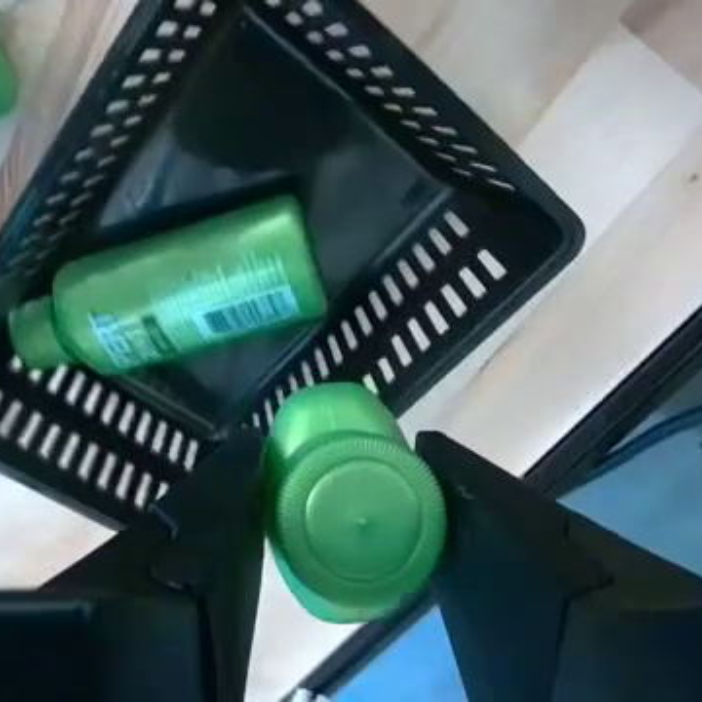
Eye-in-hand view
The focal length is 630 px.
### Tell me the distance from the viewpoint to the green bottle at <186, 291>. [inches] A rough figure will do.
The green bottle at <186, 291> appears at a camera distance of 7 in.

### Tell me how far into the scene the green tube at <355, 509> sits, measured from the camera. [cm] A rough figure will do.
The green tube at <355, 509> lies at roughly 8 cm from the camera.

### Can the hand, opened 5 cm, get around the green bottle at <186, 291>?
Yes

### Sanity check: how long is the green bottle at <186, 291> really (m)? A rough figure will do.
From one end to the other, the green bottle at <186, 291> is roughly 0.09 m.

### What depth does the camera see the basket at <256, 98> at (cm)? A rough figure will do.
From where the picture was taken, the basket at <256, 98> is about 18 cm away.

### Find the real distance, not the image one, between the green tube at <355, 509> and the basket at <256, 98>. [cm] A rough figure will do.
The green tube at <355, 509> and the basket at <256, 98> sit about 14 cm from each other.

